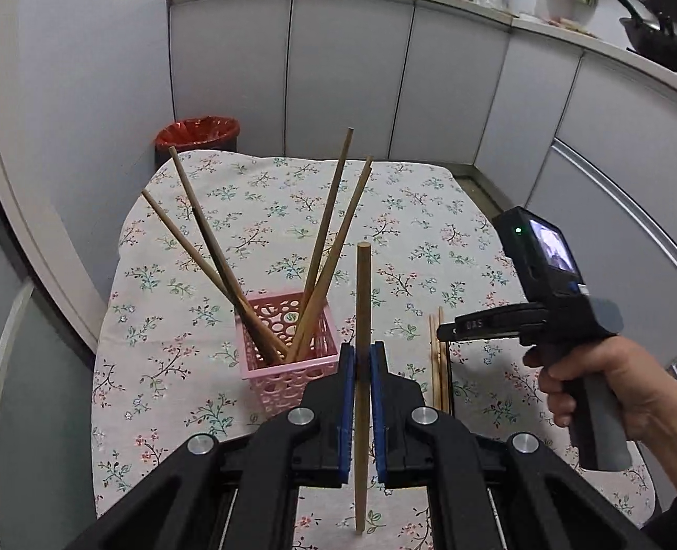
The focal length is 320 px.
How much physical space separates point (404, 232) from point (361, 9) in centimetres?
82.2

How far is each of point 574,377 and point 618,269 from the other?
2.403 feet

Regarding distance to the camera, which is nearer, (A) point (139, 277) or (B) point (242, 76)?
(A) point (139, 277)

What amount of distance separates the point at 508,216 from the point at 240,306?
0.705ft

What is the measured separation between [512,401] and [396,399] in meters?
0.295

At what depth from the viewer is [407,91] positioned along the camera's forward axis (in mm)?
1002

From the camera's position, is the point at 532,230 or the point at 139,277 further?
the point at 139,277

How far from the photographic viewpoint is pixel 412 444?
0.068 metres

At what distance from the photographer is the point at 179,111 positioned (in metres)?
0.911

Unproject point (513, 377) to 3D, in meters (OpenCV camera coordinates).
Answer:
(0.201, 0.119, 0.320)

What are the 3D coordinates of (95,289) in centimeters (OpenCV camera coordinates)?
(-31.8, 1.9, 33.2)

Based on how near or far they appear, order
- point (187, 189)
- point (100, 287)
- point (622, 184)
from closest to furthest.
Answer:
point (187, 189) < point (100, 287) < point (622, 184)

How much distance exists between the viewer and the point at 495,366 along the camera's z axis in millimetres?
332

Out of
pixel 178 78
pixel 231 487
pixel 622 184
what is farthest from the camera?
pixel 178 78

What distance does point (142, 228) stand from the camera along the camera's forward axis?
0.415 metres

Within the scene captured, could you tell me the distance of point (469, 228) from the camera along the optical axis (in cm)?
51.7

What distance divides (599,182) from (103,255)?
1.222 m

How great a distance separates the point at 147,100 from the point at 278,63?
0.432 metres

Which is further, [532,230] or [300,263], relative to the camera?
[300,263]

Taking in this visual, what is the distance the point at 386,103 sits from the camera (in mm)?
1030

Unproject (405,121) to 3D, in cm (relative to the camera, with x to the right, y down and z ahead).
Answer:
(24.2, -57.6, 109.0)

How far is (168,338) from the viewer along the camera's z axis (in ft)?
1.080

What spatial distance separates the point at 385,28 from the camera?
82.1 centimetres
